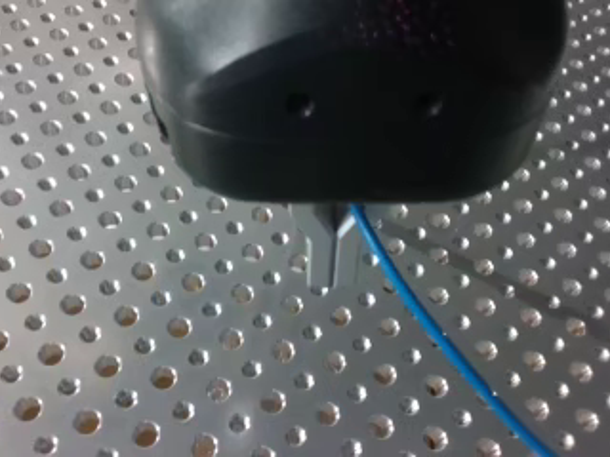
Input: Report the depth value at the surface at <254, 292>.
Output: roughly 9.1 in
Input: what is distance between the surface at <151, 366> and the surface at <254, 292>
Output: roughly 1.9 in
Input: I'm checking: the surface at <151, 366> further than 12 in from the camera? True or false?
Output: false
